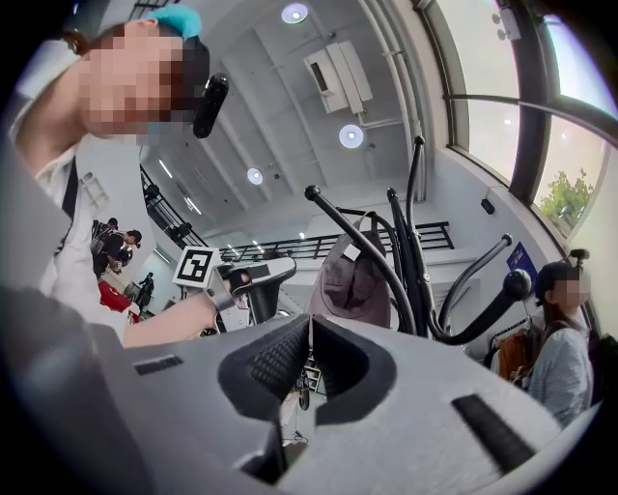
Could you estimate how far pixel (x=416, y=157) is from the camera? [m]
Estimated at 0.240 m.
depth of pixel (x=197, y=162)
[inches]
194.2 in from the camera.
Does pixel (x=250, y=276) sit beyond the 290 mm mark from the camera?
No.
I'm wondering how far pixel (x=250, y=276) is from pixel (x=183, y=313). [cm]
11.8 cm or so.
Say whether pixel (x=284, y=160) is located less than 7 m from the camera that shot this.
Yes.
